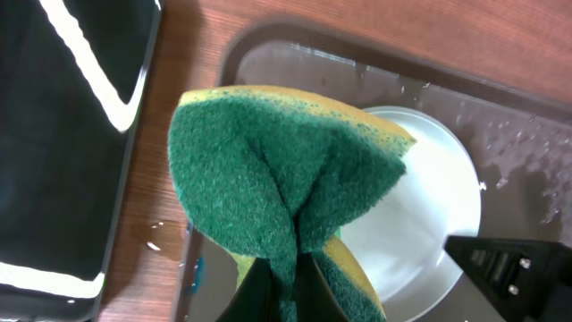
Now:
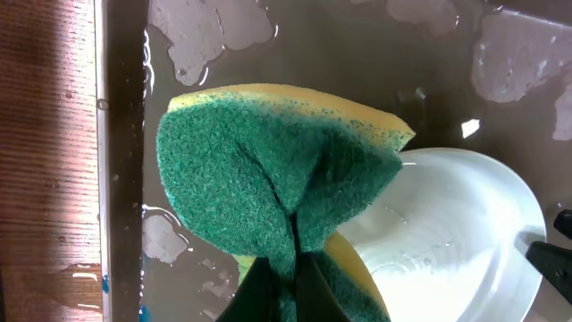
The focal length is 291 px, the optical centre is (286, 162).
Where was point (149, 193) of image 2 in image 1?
hidden
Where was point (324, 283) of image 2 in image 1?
on the gripper
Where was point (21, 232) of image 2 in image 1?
[137, 193]
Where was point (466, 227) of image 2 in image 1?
[422, 220]
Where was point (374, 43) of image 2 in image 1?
[357, 96]
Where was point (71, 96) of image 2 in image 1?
hidden
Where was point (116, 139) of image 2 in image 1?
hidden
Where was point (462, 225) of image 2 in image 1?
[419, 218]
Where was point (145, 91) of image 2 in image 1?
hidden
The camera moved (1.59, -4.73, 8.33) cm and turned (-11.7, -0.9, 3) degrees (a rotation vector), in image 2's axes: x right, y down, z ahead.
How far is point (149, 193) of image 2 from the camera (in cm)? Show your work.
In image 1: hidden, so can't triangulate
Depth by eye ≈ 13.6 cm
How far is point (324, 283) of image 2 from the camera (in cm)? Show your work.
In image 1: it moves with the camera, so can't triangulate
Depth by eye ≈ 7.1 cm
